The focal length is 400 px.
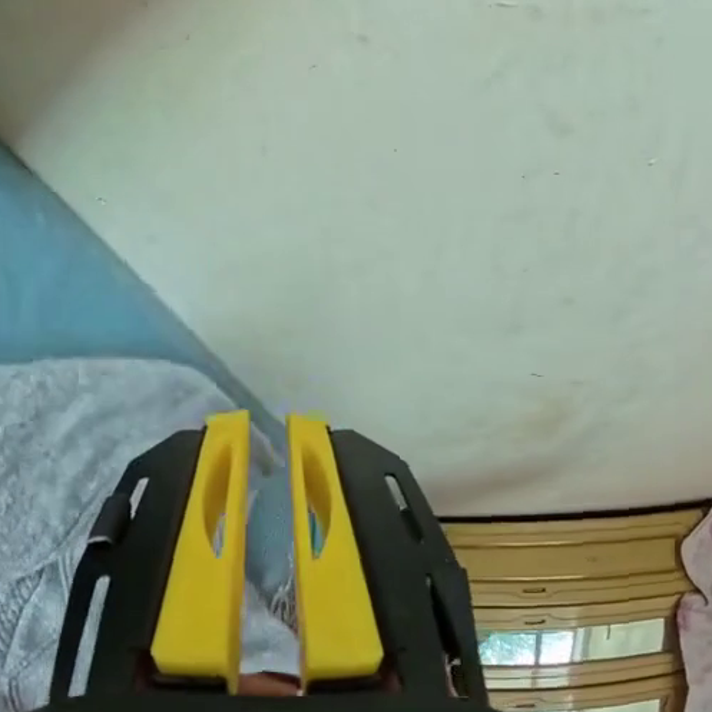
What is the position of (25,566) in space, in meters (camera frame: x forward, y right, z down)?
(0.187, -0.224, 0.138)

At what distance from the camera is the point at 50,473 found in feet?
0.756

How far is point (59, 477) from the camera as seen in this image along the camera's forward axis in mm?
236

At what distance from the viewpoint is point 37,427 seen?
0.229 m

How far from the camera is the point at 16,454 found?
20.6cm

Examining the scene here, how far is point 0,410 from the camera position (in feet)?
0.659

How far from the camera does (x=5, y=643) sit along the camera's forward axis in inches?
5.94

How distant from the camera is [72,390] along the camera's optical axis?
26.8 centimetres

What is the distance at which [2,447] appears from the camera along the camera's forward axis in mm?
196

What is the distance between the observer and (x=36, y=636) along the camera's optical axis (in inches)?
6.87
